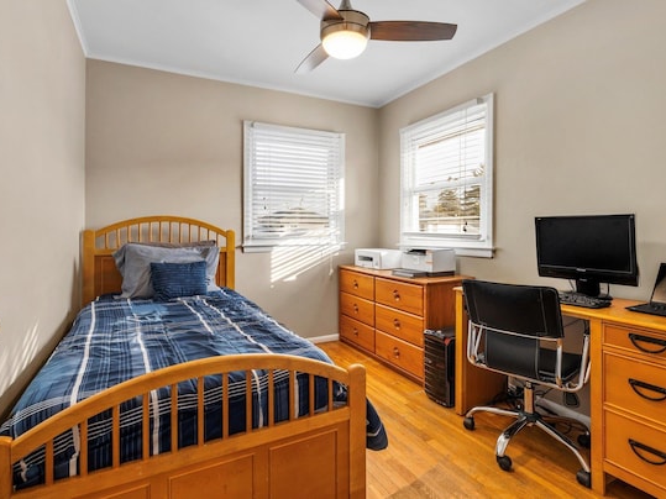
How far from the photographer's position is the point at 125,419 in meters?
1.08

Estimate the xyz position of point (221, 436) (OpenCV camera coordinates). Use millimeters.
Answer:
(-349, 585, 1193)

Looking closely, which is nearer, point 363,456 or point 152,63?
point 363,456

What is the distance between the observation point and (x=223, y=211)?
3.46 metres

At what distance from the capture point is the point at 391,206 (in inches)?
158

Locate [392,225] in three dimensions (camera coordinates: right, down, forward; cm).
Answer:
(61, -25, 402)

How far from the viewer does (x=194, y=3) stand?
2.33 m

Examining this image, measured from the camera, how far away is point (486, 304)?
2.05 m

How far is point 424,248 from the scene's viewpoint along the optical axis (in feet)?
10.4

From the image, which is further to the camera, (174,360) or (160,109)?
(160,109)

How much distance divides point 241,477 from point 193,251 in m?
2.07

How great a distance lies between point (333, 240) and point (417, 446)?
7.41 ft

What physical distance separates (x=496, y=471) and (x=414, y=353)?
1.11 m

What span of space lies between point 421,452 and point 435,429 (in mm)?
279

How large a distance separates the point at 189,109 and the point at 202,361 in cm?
279

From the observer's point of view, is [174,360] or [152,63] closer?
[174,360]

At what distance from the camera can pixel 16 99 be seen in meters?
1.38

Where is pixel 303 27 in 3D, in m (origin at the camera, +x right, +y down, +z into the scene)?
(-0.21, -1.52, 2.63)

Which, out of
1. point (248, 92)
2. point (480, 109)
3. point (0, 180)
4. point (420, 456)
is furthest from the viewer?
point (248, 92)

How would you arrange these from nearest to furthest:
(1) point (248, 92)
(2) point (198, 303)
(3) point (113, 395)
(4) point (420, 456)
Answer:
(3) point (113, 395) < (4) point (420, 456) < (2) point (198, 303) < (1) point (248, 92)

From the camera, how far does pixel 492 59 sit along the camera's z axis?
9.56 feet

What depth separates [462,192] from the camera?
3217 millimetres

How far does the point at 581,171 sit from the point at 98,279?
3.45 m
